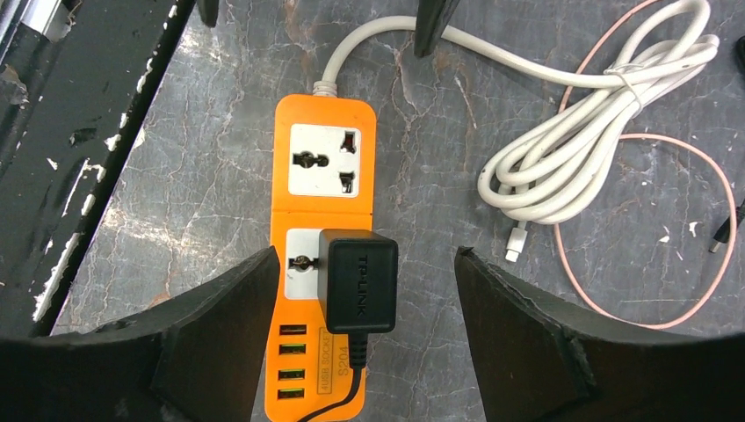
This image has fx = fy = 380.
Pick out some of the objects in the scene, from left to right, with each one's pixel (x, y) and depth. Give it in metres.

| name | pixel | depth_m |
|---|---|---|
| orange power strip | [324, 161] | 0.184 |
| black power adapter | [358, 270] | 0.137 |
| coiled white cable | [549, 174] | 0.200 |
| black cable connector | [721, 236] | 0.260 |

